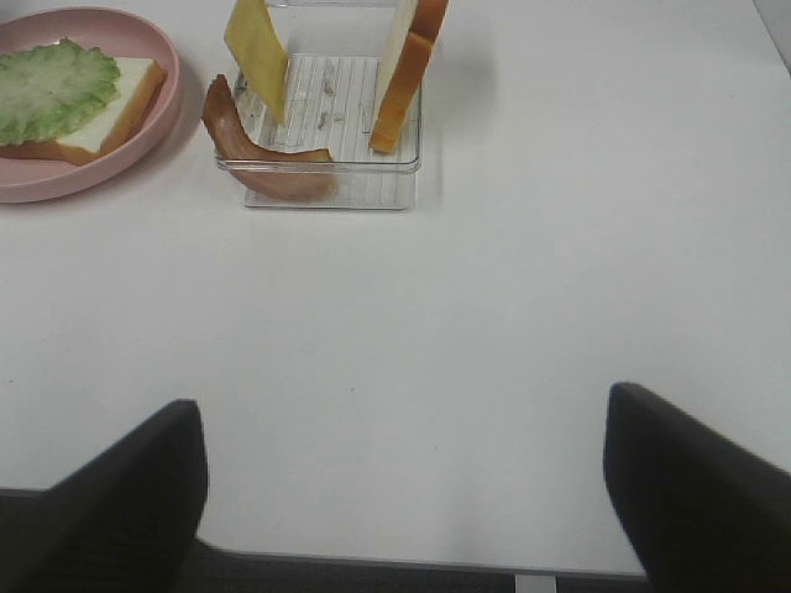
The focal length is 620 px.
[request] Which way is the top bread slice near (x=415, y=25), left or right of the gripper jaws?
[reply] right
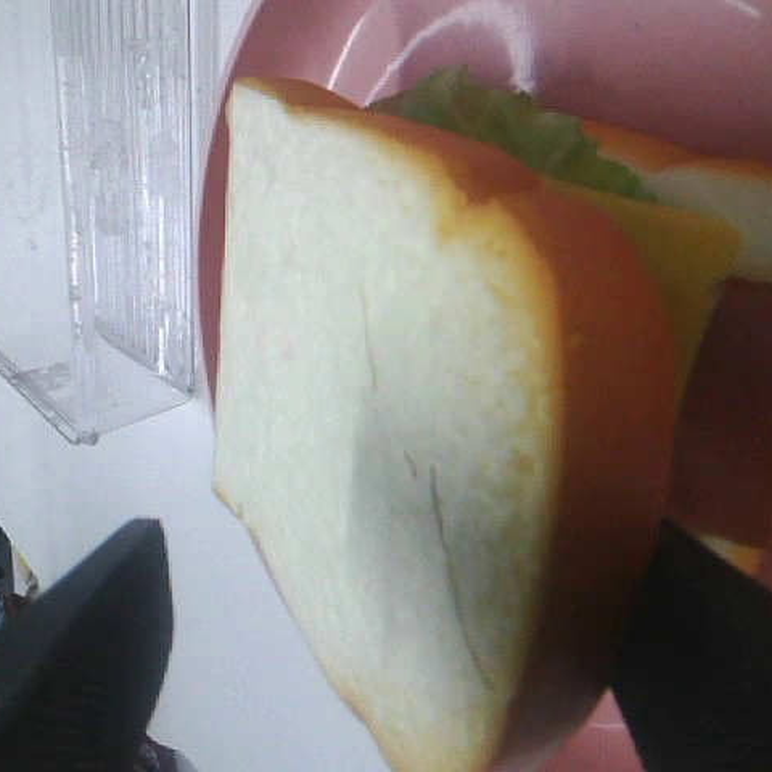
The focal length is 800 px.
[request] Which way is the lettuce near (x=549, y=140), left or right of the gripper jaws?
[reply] right
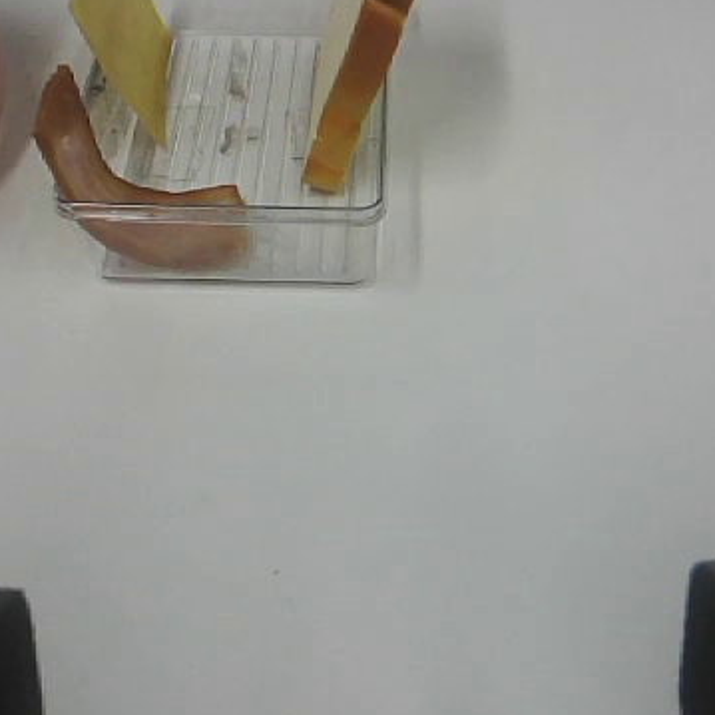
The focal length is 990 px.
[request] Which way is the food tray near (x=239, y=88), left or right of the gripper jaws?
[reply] left
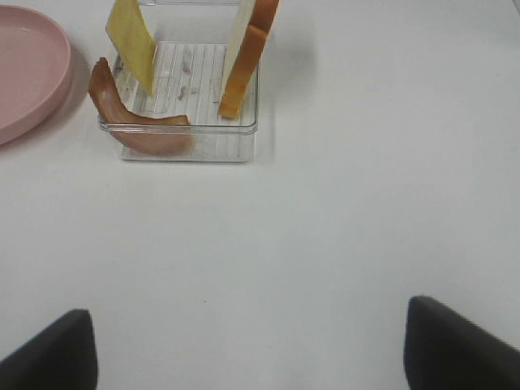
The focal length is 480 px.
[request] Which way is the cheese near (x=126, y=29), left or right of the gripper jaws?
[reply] left
